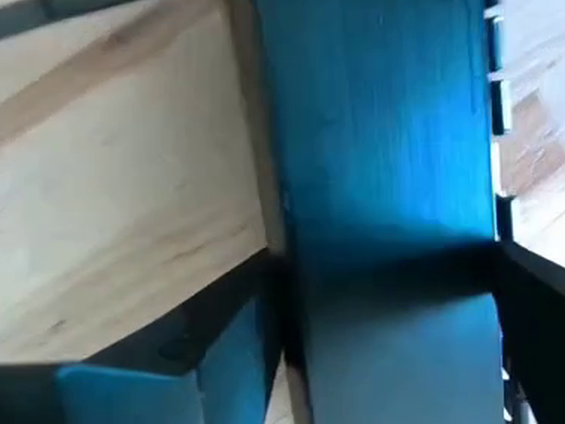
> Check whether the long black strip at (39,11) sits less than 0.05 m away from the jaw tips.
no
